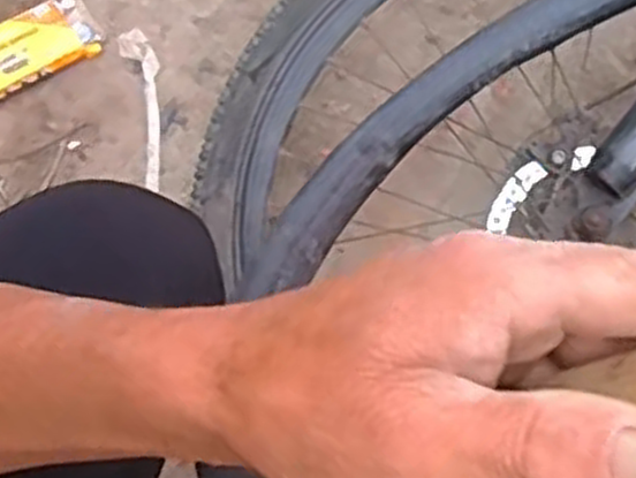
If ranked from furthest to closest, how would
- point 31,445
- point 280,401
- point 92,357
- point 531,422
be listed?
1. point 31,445
2. point 92,357
3. point 280,401
4. point 531,422

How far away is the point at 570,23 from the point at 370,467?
0.569m

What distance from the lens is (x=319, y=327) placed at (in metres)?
0.229

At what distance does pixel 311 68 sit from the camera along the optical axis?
784 millimetres

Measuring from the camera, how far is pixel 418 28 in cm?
91.1

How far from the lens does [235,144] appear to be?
2.513ft

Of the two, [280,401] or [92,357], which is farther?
[92,357]

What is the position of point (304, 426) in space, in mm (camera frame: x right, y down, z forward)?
(-3, 45, 222)

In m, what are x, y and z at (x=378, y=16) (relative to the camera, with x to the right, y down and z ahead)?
(0.061, -0.223, 0.906)

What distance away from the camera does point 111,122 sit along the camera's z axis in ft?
2.946

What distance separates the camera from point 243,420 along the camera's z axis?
9.22 inches

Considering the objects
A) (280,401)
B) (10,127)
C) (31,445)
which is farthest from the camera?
(10,127)

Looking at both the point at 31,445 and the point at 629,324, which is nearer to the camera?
the point at 629,324

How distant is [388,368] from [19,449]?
145 millimetres

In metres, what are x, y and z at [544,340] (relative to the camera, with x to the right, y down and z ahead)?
(0.057, 0.025, 0.233)

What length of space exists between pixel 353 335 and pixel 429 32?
0.732m

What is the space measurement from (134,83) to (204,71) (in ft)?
0.237

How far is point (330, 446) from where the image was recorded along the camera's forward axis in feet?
0.719

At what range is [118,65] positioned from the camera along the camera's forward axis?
91.9 cm

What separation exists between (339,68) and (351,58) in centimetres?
1.7

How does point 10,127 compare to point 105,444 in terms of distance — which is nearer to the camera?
point 105,444

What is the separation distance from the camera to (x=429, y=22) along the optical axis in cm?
91.3

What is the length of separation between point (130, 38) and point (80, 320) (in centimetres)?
70.6
